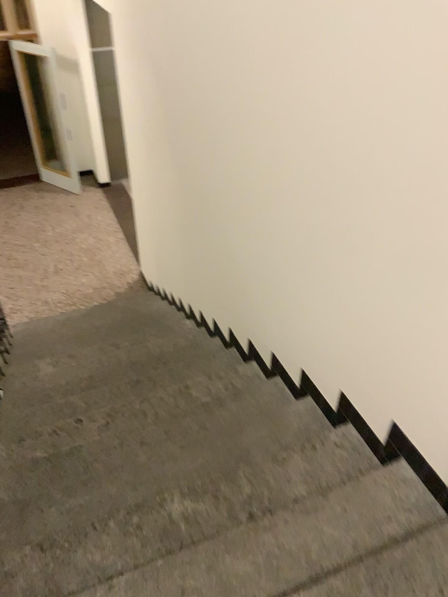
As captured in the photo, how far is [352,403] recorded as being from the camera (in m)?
2.10

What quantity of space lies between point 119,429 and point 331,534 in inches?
50.9

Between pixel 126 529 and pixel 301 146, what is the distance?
5.24 ft

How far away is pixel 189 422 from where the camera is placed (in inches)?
98.8

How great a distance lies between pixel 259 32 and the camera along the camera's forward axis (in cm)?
208

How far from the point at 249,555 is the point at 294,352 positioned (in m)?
1.11

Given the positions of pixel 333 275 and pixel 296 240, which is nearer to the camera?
pixel 333 275

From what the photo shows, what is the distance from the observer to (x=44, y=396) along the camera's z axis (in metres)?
3.19

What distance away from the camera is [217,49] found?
249cm

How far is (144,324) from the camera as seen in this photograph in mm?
4406

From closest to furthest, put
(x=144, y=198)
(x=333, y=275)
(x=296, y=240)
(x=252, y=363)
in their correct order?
(x=333, y=275) → (x=296, y=240) → (x=252, y=363) → (x=144, y=198)

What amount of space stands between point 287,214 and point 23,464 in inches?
68.2

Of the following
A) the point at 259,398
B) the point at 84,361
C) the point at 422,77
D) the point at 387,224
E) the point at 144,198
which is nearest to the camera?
the point at 422,77

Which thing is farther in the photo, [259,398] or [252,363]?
[252,363]

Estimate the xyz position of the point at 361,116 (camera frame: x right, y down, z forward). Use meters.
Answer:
(0.45, -0.57, 1.60)

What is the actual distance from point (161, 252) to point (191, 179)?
1.41 m

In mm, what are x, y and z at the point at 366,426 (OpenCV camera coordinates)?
(583, 548, 2023)

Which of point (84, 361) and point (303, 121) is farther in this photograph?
point (84, 361)

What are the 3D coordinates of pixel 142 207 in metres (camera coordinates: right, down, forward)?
(-0.81, -0.85, 4.98)

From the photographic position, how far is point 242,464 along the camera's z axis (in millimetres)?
2057

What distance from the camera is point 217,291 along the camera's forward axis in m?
3.40

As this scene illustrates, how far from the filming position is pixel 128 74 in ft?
13.9

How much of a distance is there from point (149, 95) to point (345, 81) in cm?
251
